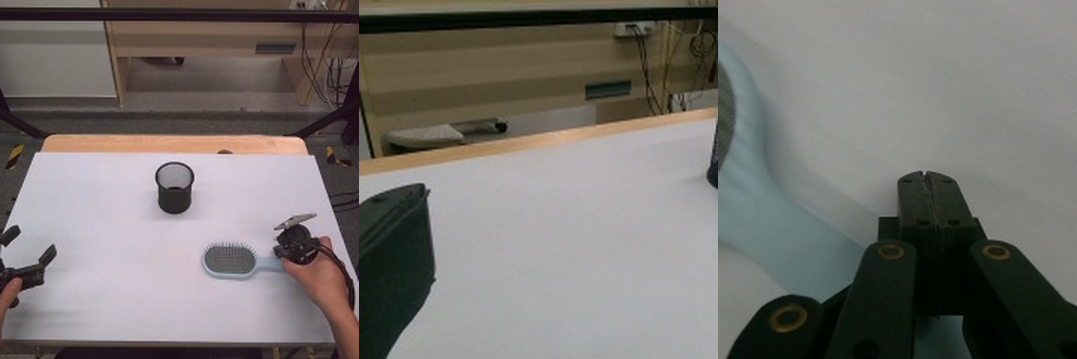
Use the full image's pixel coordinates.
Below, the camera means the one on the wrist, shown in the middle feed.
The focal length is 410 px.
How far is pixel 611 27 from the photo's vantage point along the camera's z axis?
154.0 centimetres

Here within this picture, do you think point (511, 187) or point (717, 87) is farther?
point (717, 87)

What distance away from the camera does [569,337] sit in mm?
219

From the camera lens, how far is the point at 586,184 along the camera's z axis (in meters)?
0.385

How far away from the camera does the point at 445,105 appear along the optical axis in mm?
1474

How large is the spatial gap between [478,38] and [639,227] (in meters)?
1.238

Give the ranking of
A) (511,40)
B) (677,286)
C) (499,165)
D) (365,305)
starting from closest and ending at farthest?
1. (365,305)
2. (677,286)
3. (499,165)
4. (511,40)

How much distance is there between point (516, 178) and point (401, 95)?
1136 mm

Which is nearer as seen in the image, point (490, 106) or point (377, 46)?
point (377, 46)

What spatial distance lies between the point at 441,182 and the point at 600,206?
15.4 cm

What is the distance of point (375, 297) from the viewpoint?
0.073 metres

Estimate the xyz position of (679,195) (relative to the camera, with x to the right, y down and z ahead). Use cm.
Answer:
(12.7, 1.4, 35.7)

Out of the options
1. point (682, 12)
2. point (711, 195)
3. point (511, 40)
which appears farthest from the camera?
point (511, 40)

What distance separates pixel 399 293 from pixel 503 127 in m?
2.245

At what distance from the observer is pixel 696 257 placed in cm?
27.4

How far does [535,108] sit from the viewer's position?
5.242ft

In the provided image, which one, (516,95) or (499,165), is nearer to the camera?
(499,165)

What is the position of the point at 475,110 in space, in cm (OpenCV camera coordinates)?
(-22.7, -25.3, 152.3)

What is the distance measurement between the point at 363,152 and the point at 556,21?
0.765 metres

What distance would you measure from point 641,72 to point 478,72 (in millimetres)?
679

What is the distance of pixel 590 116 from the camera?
220.7 centimetres

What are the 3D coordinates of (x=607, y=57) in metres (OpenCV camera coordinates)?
(0.275, -0.484, 1.594)

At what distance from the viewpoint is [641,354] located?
8.09 inches
